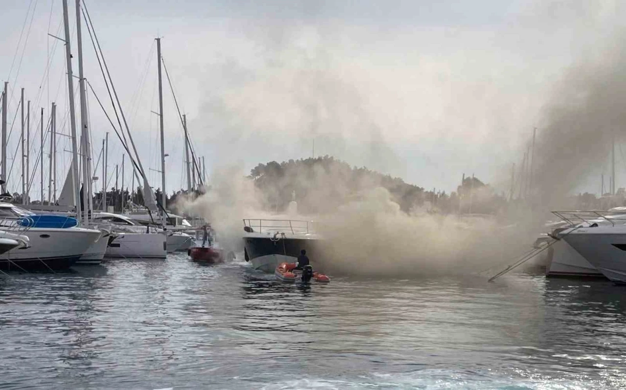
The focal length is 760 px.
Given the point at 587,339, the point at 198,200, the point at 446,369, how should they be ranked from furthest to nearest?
the point at 198,200
the point at 587,339
the point at 446,369

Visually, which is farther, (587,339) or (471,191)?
(471,191)

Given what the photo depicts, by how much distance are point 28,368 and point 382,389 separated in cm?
707

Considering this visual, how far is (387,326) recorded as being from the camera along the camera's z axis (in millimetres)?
21438

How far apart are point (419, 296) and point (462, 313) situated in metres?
5.22

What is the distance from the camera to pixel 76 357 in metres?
16.3

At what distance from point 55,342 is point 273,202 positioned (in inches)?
1548

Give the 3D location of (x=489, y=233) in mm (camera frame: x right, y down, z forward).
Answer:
(10321, 2276, 44281)

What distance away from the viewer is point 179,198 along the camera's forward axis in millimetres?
79250

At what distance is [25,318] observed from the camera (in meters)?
21.8

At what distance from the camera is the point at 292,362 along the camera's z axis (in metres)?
16.0

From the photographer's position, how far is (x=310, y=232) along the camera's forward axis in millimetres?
45031

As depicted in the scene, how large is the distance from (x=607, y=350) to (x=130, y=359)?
1121 cm

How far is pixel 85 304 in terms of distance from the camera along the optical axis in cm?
2548

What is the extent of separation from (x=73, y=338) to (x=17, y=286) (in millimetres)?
14108

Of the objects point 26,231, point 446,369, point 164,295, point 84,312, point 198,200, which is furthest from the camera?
point 198,200

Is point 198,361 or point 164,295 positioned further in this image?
point 164,295

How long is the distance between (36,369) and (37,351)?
6.48 feet

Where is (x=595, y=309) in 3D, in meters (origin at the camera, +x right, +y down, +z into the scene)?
(9.81, 3.98, 26.28)

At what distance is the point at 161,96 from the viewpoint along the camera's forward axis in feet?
199

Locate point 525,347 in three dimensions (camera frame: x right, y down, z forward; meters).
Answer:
(5.18, 3.72, 18.47)

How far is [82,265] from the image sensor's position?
43.6 metres

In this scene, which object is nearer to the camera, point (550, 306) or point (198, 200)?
point (550, 306)
